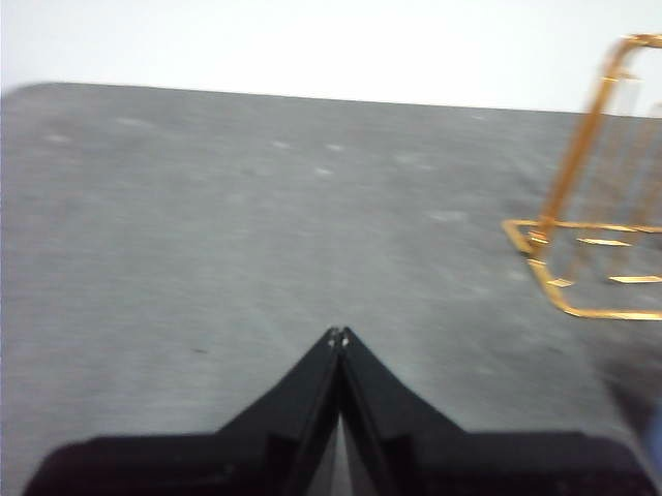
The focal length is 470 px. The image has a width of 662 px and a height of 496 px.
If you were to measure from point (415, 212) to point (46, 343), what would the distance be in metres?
0.304

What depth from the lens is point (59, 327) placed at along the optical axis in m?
0.281

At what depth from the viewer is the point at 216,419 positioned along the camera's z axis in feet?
0.783

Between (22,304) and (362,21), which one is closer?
(22,304)

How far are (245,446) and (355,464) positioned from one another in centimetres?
5.3

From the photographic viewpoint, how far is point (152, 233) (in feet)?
1.216

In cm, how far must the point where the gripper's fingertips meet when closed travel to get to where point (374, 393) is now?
4.1

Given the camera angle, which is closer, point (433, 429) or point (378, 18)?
point (433, 429)

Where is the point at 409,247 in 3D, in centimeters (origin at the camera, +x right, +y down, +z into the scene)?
(5.8, -0.1, 38.6)

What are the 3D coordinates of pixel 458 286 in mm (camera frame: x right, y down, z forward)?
(89, 28, 347)

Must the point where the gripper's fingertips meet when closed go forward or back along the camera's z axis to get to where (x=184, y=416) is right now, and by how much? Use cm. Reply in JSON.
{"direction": "forward", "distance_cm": 10.6}

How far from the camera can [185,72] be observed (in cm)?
67.2

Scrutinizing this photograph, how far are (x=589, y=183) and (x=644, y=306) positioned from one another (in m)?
0.218

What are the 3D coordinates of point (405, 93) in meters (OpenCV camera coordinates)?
(0.102, -0.235, 0.711)

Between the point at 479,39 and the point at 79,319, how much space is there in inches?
24.87

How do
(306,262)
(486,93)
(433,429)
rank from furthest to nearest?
(486,93) > (306,262) > (433,429)

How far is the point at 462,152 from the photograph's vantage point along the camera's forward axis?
1.869 feet

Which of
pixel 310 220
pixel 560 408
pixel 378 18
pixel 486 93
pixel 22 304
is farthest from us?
pixel 486 93

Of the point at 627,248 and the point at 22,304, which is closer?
the point at 22,304

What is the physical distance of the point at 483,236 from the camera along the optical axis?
1.346ft

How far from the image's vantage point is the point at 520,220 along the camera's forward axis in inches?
17.28

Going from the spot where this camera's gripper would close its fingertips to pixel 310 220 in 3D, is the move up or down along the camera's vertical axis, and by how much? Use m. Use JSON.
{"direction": "up", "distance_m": 0.051}

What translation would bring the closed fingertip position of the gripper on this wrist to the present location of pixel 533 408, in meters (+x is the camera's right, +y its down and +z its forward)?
(0.108, 0.062, 0.128)

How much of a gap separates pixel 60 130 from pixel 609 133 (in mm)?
708

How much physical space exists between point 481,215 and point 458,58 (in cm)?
35.4

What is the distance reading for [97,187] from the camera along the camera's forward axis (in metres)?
0.421

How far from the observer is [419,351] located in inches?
11.40
